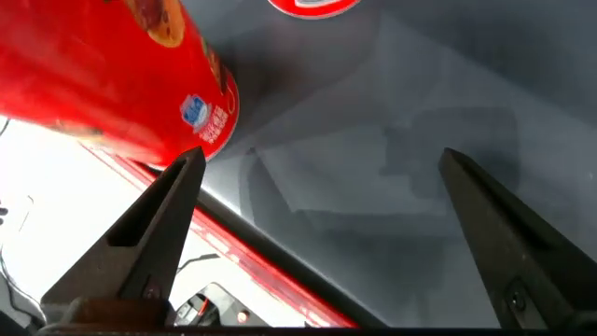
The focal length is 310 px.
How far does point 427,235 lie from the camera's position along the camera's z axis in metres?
0.140

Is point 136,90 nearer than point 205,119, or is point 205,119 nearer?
point 136,90

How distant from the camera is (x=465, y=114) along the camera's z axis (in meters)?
0.150

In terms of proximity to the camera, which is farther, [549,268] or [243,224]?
[243,224]

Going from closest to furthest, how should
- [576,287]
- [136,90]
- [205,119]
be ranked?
1. [576,287]
2. [136,90]
3. [205,119]

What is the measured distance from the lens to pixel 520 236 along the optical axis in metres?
0.078

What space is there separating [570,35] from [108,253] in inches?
8.67

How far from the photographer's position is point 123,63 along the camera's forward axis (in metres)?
0.081

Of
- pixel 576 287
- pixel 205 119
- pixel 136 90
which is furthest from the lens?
pixel 205 119

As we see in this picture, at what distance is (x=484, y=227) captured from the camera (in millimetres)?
91

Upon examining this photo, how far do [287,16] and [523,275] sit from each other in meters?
0.157

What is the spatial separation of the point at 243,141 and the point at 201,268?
0.871 m

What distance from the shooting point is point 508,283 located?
0.080 m

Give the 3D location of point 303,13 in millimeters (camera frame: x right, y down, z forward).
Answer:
(3, -82, 161)

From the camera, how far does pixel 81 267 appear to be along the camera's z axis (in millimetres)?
69

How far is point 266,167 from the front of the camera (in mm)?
152

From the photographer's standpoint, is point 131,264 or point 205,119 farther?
point 205,119

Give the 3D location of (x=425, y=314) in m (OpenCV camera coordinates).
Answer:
(0.057, 0.064, 0.134)

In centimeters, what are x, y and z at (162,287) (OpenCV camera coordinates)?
(-3.7, 3.3, 8.4)

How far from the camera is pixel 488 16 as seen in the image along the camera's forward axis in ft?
0.523

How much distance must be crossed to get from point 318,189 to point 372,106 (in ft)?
0.165

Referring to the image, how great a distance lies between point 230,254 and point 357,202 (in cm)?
6.7

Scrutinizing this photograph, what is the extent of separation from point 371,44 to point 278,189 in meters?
0.091
